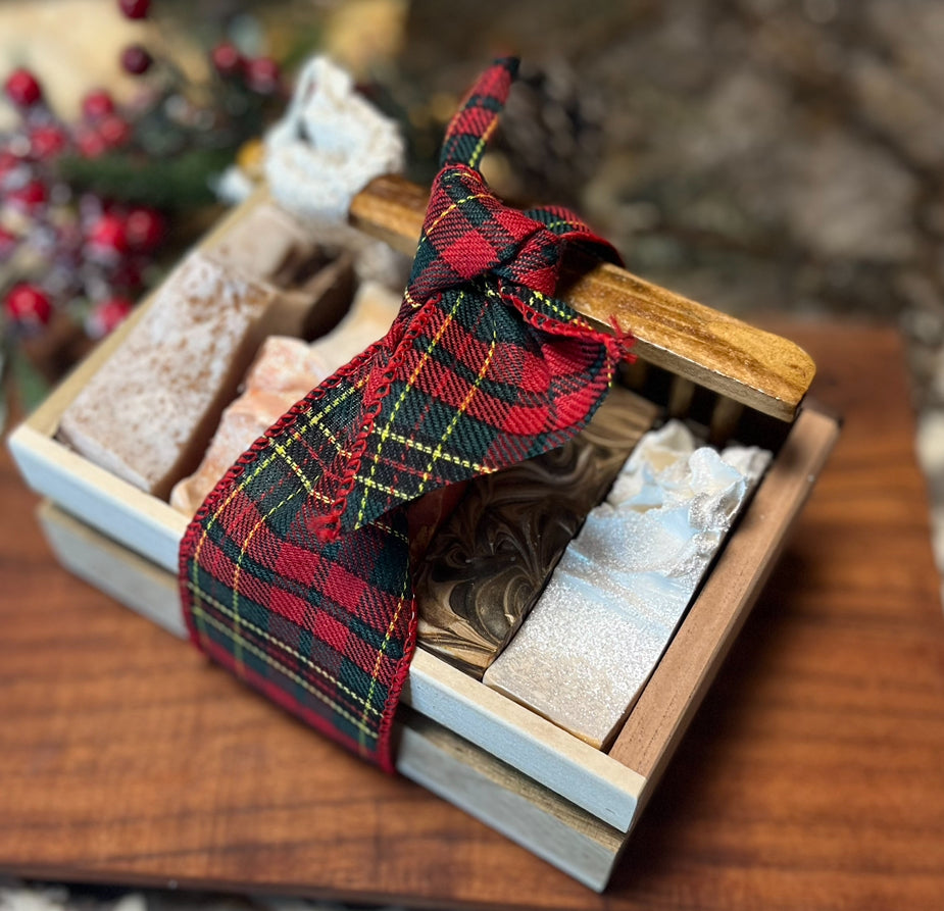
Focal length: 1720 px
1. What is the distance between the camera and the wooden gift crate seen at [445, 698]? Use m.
0.488
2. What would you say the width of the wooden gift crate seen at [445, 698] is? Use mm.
211
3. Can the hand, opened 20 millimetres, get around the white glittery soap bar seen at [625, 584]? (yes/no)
no
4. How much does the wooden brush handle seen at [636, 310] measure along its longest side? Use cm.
13.9
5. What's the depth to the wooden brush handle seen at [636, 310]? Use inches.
19.4
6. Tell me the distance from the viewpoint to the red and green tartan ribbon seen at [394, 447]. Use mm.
459
